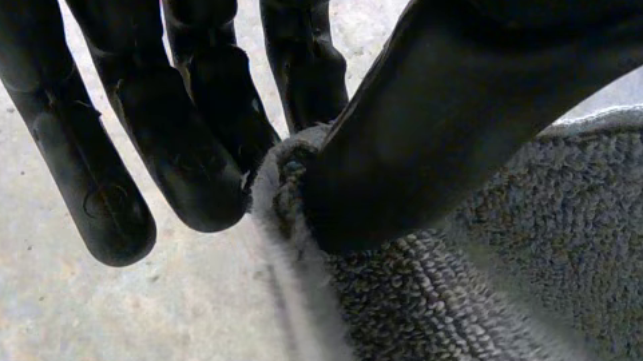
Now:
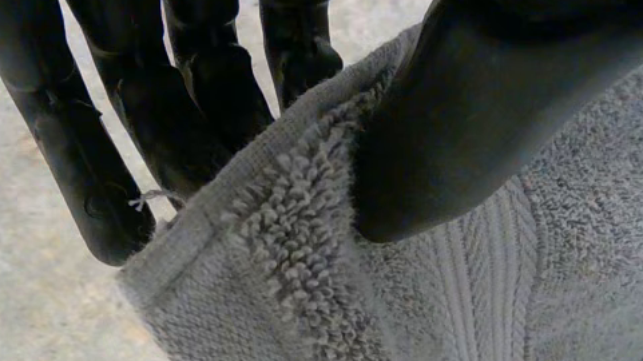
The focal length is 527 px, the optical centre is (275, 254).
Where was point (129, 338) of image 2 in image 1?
out of view
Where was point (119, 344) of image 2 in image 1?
out of view
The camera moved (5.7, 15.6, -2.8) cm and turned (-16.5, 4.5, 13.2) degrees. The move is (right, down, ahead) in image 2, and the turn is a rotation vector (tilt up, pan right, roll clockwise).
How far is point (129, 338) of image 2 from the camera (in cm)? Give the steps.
In image 1: out of view, so can't triangulate
Depth by eye ≈ 67.5 cm
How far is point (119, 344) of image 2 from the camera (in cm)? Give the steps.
In image 1: out of view, so can't triangulate
Depth by eye ≈ 67.1 cm
